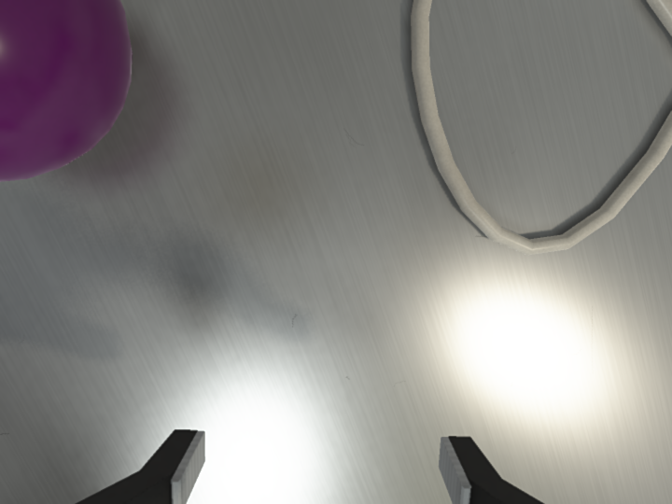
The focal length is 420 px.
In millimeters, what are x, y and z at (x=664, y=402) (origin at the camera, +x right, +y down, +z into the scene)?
(142, 65, 182)

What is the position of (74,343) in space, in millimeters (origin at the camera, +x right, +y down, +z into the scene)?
(-86, 30, 137)

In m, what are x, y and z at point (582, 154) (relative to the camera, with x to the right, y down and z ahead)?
(0.094, -0.037, 0.159)

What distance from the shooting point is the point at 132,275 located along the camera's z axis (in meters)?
0.137

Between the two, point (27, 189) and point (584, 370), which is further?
point (584, 370)

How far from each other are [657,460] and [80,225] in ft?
0.822

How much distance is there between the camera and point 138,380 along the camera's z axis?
0.142 meters

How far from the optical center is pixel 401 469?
0.538 feet

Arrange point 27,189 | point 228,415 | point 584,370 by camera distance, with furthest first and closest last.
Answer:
point 584,370
point 228,415
point 27,189

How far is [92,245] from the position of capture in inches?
5.27

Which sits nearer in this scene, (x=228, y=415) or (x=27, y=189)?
(x=27, y=189)

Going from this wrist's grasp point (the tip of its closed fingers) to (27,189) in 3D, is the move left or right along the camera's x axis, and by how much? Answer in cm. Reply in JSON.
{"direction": "left", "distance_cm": 9.1}

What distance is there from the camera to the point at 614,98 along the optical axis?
0.517ft

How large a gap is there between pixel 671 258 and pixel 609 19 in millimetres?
97

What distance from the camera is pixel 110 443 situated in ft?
0.470

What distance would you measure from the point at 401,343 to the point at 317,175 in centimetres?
6.9

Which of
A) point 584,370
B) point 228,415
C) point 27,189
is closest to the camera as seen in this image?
point 27,189

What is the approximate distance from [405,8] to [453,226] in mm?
76

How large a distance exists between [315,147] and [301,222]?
0.026m

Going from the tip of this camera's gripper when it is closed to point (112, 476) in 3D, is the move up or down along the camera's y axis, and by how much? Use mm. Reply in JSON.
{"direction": "down", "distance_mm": 25}

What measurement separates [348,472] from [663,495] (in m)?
0.148

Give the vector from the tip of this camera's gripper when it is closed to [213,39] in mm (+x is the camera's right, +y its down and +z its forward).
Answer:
(-35, -119, 20)

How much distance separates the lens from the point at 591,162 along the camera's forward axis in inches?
6.29

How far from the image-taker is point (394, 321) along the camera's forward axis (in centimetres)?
15.5

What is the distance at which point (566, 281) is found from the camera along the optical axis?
16.5 cm

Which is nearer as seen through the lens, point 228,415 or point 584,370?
point 228,415

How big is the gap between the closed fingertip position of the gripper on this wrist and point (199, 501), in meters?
0.072
